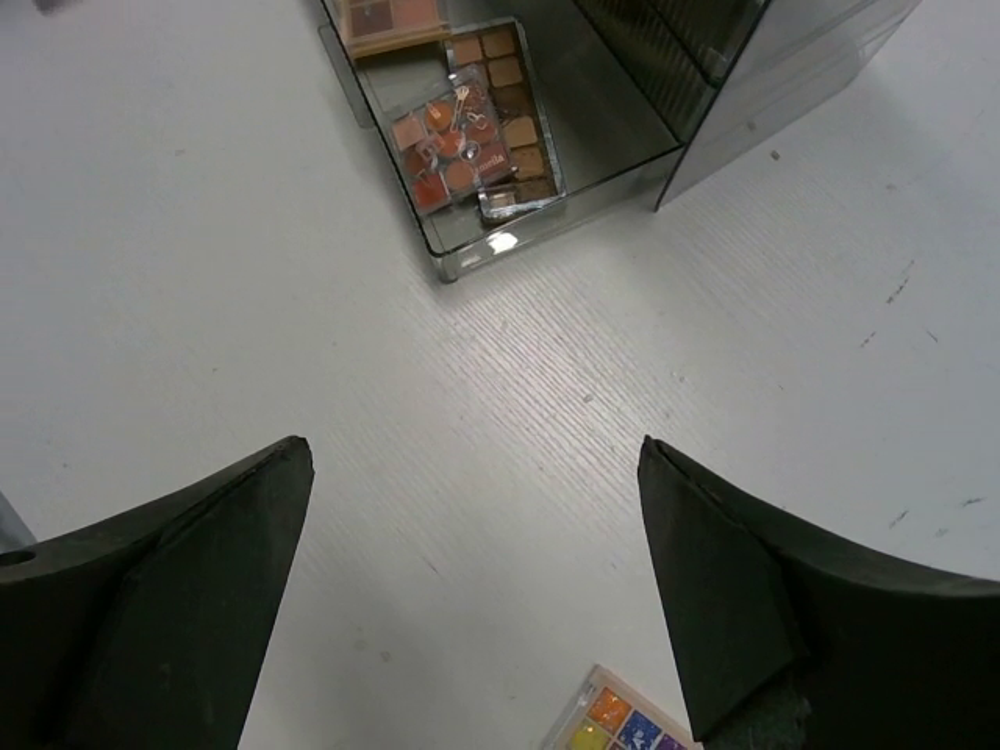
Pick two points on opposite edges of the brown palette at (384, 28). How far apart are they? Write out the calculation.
Actual size ≈ 6.8 cm
Edge pixels: (339, 28), (447, 28)
Size in the image = 447 - 339 = 108 px
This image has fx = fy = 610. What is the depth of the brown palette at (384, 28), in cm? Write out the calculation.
Distance from the camera = focal length · actual size / size in the image = 610 · 6.8 / 108 = 38.4 cm
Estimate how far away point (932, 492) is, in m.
0.35
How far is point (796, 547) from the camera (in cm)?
8.3
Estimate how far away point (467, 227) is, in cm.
37.4
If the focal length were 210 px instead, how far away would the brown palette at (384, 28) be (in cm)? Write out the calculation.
Distance from the camera = focal length · actual size / size in the image = 210 · 6.8 / 108 = 13.2 cm
